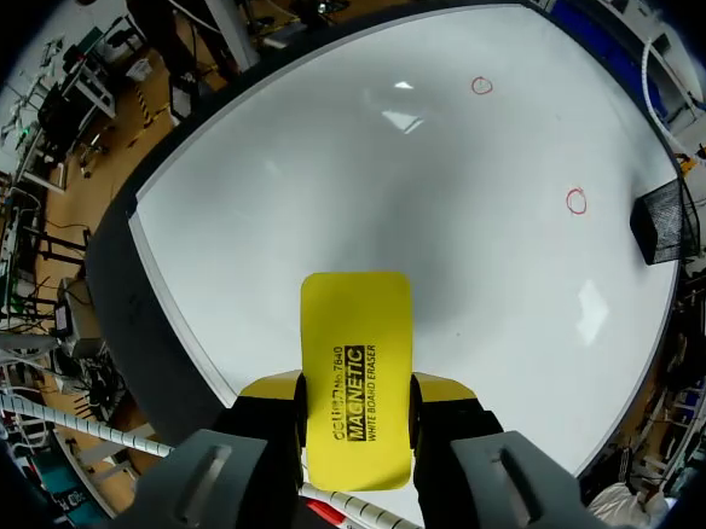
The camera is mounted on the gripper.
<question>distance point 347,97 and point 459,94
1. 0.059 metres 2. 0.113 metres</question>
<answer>2. 0.113 metres</answer>
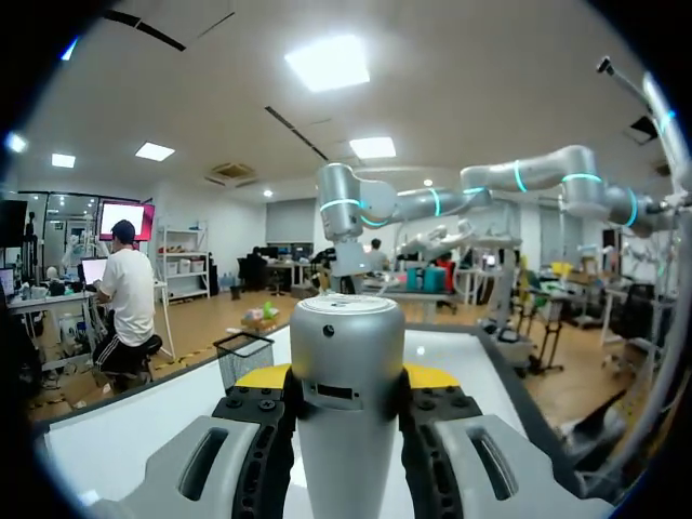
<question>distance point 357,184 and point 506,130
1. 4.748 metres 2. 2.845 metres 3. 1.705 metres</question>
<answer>2. 2.845 metres</answer>
